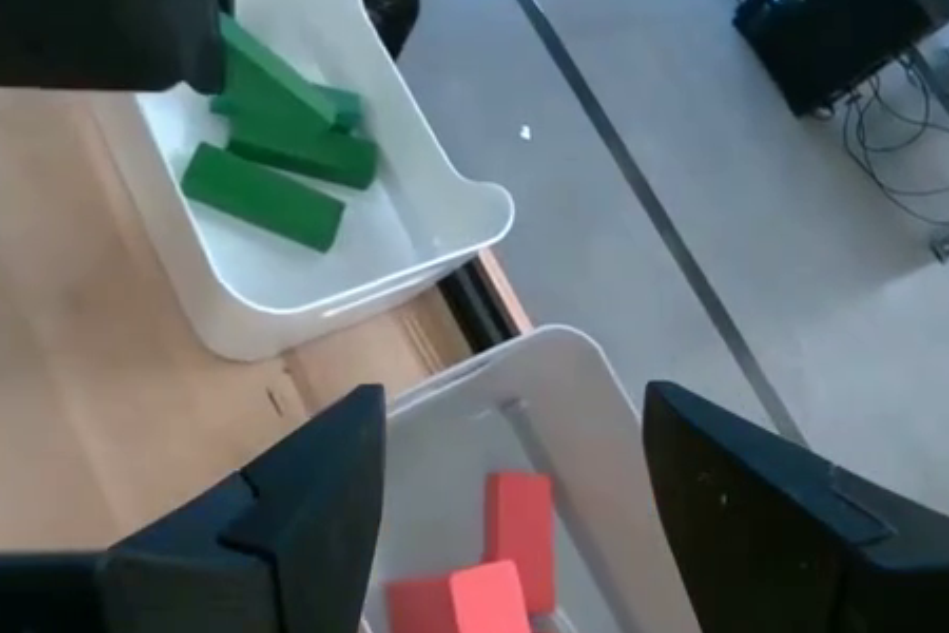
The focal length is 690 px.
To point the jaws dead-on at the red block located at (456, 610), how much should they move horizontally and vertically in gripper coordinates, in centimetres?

left 1.0 cm, then down 13.5 cm

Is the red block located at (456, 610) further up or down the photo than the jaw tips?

down

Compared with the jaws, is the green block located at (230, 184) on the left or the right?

left

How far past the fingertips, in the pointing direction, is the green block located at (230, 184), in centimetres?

22.5 cm

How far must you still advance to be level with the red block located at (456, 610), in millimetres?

92 mm

